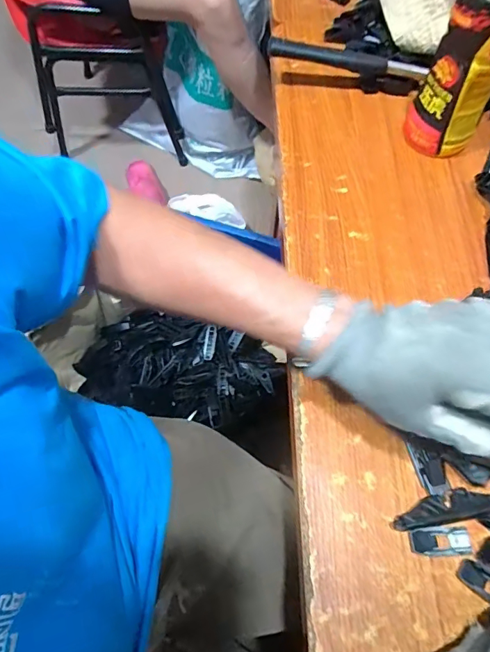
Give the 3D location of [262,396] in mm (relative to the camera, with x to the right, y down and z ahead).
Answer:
(33, 137, 855)

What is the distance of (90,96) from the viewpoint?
3.695 feet

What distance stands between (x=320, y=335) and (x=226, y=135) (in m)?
0.996

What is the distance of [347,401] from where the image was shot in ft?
1.211

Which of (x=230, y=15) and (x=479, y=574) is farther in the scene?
(x=230, y=15)

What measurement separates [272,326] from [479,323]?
129 mm

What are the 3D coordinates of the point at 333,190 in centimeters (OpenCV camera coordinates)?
(9.0, -13.9, 46.6)

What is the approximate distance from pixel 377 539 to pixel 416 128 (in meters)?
0.402

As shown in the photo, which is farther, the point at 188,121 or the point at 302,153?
the point at 188,121

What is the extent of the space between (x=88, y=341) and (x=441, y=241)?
0.694 metres

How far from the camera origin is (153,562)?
0.374 m

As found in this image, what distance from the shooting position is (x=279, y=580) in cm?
41.2

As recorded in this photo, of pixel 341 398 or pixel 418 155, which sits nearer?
pixel 341 398

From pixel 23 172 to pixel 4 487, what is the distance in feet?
0.574

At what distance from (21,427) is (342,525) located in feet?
0.756

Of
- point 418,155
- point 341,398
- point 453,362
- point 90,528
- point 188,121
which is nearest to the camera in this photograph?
point 453,362

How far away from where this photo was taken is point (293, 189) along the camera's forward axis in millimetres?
467

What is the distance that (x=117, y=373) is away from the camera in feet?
2.866

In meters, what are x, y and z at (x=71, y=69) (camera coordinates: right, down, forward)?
(-0.409, -0.601, 1.054)

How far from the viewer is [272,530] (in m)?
0.410

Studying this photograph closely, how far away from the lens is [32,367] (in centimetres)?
23.5

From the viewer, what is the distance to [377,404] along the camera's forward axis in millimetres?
292

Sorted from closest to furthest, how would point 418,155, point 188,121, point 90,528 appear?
point 90,528, point 418,155, point 188,121
